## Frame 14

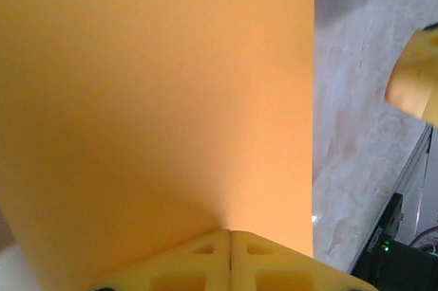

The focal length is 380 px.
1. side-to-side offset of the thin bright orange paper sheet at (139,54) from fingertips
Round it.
left by 2 cm
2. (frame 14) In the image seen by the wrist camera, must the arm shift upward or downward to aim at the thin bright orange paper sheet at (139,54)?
up
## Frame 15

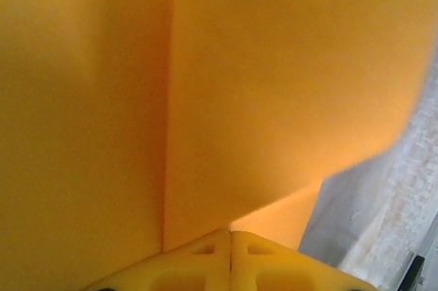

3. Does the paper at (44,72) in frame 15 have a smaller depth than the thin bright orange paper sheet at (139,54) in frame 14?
yep
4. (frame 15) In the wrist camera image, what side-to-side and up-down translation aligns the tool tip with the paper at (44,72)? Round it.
left by 3 cm, then up by 5 cm
